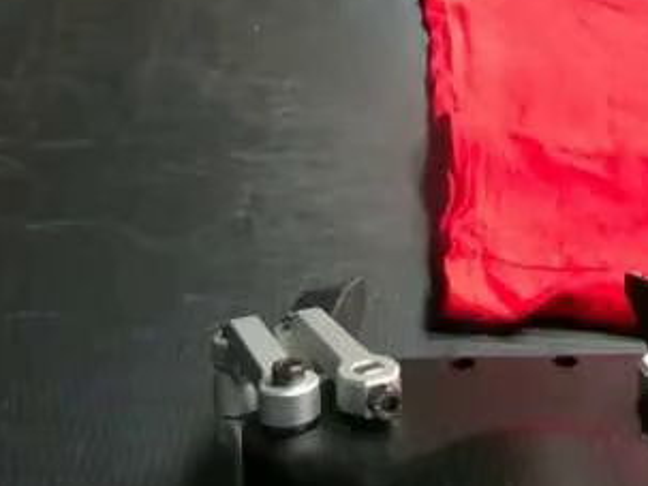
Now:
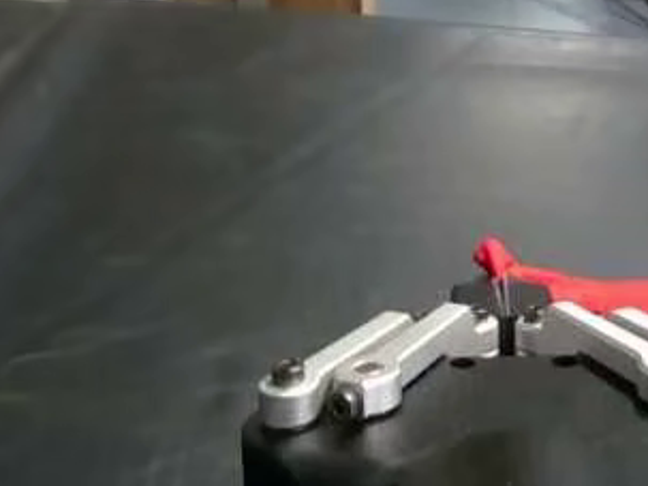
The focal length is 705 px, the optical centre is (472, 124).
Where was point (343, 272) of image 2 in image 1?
out of view
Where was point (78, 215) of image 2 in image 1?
out of view
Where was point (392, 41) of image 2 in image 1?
out of view
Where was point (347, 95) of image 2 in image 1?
out of view
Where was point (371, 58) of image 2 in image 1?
out of view
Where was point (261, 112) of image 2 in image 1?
out of view
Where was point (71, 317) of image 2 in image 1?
out of view
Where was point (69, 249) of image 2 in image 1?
out of view
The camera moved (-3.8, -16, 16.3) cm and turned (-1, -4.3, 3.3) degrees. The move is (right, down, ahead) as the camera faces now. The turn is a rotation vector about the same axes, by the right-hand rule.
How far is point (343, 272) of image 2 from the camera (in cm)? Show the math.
Same point in image 1: out of view, so can't triangulate
Depth by eye: about 27.3 cm
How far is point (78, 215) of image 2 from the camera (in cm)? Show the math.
Same point in image 1: out of view, so can't triangulate
Depth by eye: about 28.0 cm
